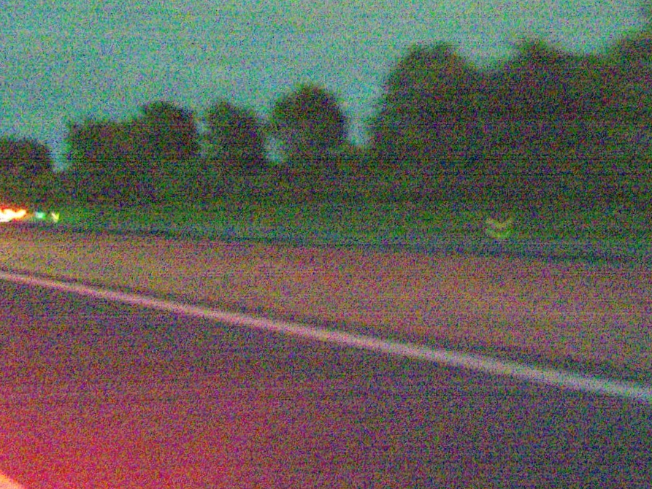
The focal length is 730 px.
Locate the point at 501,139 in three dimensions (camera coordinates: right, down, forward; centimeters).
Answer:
(872, -505, 3529)

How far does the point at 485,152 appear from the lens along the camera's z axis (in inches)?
1435

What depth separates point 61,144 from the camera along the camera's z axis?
76.2 metres

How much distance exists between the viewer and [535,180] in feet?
113

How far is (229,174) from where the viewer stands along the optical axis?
2198 inches

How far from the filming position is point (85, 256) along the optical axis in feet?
46.9

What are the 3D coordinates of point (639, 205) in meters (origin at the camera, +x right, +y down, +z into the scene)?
(13.99, -1.64, 30.82)

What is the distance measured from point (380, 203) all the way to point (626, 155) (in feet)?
53.5

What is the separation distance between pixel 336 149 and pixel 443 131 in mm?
9137

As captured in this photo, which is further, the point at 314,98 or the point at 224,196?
the point at 224,196

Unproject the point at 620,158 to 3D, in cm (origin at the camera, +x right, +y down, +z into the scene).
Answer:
(1314, -372, 3088)

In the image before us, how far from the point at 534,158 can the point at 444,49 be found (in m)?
10.9

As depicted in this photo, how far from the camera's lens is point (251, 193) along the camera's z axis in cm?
5400

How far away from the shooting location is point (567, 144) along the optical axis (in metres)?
32.2

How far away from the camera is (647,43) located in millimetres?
31799

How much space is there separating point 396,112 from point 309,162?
817 cm

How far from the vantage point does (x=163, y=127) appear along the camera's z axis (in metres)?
66.9

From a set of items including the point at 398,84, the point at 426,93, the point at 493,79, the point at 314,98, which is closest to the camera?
the point at 493,79

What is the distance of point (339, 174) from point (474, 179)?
11.3 metres

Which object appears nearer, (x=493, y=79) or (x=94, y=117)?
(x=493, y=79)

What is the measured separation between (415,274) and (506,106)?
1088 inches

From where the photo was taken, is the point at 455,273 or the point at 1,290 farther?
the point at 1,290

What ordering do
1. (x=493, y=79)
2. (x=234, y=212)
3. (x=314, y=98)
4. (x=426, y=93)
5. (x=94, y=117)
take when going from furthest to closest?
(x=94, y=117) > (x=234, y=212) > (x=314, y=98) > (x=426, y=93) > (x=493, y=79)
